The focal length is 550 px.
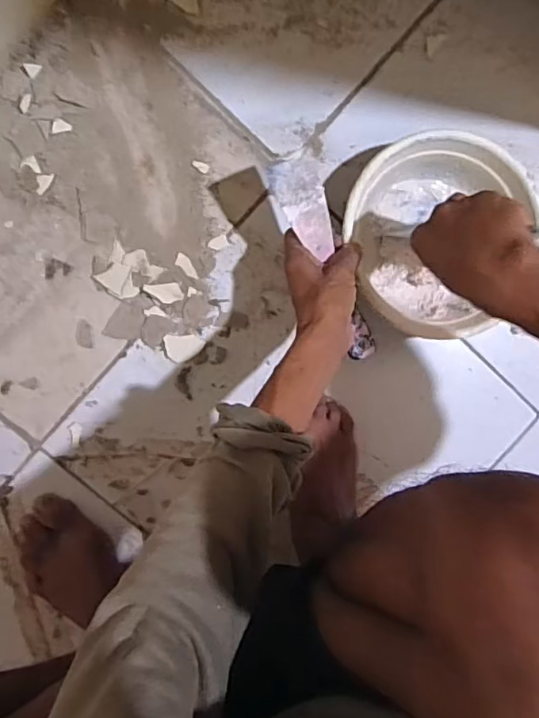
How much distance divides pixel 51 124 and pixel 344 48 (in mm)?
311

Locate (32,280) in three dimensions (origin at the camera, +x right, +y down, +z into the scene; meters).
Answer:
(-0.245, -0.081, 0.571)

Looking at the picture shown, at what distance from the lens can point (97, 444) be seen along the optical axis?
0.60 meters

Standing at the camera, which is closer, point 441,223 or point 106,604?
point 106,604

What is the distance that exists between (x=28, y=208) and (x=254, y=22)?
0.990ft

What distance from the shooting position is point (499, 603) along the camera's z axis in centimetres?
19.2

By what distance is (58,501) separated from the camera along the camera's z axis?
1.920ft

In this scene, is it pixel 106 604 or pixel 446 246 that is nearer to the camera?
pixel 106 604

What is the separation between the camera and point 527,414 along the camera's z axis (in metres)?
0.64

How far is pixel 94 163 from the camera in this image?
565mm

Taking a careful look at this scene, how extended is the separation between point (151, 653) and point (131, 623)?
26 mm

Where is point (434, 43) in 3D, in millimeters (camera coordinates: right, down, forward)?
(176, -335, 587)

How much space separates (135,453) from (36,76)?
0.40 metres

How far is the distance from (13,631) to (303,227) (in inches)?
21.21

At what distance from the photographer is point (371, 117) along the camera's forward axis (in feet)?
1.94

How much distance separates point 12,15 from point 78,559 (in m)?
0.53

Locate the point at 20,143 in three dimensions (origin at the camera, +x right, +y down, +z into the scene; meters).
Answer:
(-0.250, -0.216, 0.554)

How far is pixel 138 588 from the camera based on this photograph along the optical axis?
0.33m

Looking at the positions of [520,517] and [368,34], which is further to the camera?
[368,34]

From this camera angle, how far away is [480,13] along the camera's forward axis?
1.929ft

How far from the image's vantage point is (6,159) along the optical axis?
1.818 ft

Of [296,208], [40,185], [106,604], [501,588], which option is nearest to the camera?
[501,588]

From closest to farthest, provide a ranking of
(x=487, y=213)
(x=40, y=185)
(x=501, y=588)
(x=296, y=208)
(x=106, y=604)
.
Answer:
1. (x=501, y=588)
2. (x=106, y=604)
3. (x=487, y=213)
4. (x=296, y=208)
5. (x=40, y=185)
